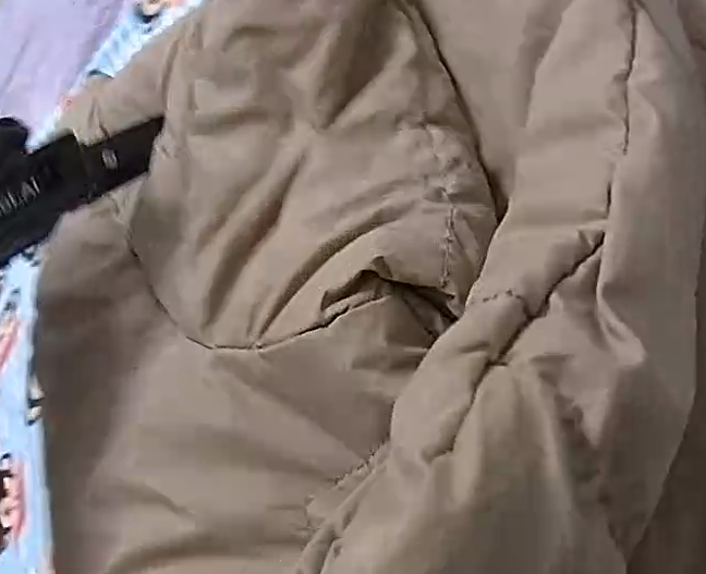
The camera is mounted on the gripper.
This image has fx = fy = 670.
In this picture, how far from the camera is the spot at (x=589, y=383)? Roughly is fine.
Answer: ~0.10 metres
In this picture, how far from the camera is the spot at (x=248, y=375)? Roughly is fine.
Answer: ~0.19 metres
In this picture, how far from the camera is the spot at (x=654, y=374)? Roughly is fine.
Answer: ~0.10 metres
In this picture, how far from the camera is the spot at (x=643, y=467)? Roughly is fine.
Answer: ~0.09 metres
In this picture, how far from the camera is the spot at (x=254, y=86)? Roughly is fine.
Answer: ~0.21 metres
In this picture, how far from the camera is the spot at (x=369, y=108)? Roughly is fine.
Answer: ~0.19 metres
